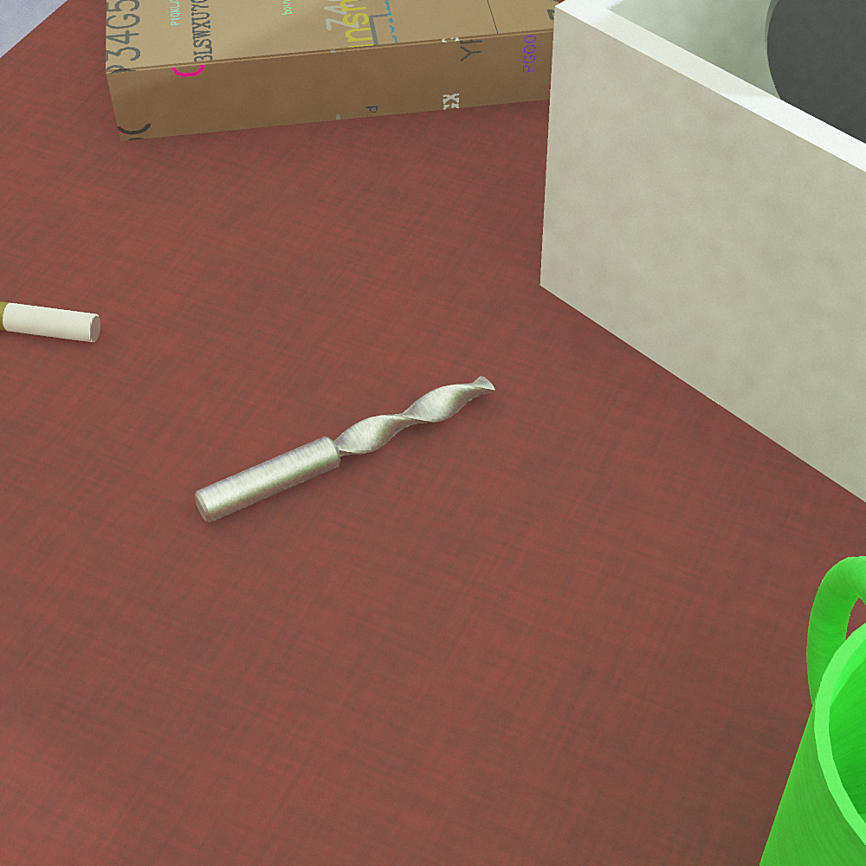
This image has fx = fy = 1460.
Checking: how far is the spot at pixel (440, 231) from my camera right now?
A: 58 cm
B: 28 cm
A
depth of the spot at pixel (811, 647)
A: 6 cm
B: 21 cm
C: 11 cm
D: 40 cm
D
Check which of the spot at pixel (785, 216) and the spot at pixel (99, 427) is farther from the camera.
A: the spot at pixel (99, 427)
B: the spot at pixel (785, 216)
A
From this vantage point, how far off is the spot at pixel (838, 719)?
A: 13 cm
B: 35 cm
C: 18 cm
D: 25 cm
B
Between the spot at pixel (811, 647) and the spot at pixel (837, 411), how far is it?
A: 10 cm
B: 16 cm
A
